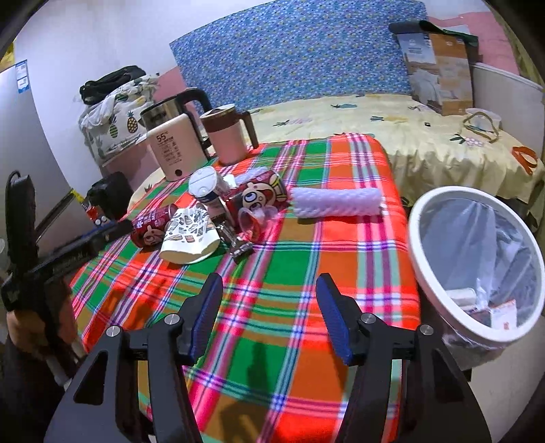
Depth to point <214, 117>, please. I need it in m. 0.333
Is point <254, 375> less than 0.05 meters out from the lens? no
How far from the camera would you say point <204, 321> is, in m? 0.079
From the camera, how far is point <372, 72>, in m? 0.761
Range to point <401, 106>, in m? 0.663
